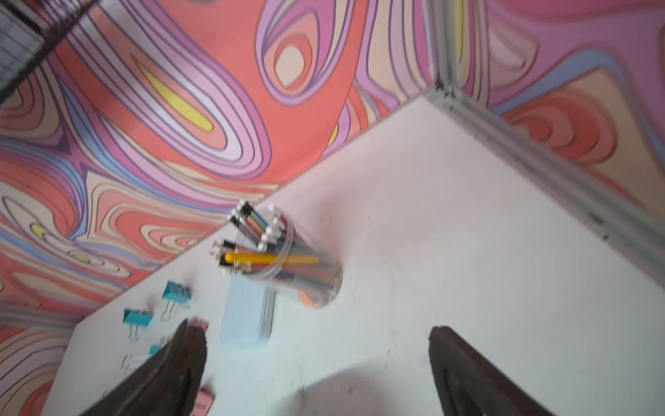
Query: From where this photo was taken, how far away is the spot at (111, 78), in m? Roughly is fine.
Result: 0.38 metres
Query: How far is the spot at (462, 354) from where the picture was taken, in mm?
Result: 75 millimetres
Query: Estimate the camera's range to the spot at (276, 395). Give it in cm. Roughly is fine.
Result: 33 centimetres
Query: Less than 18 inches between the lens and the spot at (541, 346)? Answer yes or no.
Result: Yes
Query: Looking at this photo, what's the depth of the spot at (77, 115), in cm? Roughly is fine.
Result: 40 centimetres
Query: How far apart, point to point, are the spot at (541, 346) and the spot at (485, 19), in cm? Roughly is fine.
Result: 40 centimetres
